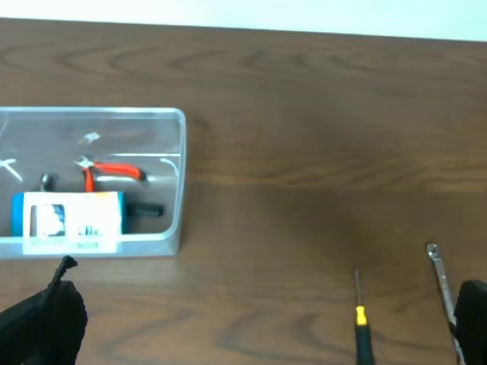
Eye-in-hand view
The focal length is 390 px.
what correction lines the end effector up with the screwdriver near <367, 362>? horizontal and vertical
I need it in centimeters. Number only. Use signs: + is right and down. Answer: (11.6, 31.8)
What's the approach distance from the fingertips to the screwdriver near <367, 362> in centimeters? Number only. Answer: 24.6
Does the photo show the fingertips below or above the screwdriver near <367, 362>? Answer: above
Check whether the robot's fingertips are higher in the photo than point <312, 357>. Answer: yes
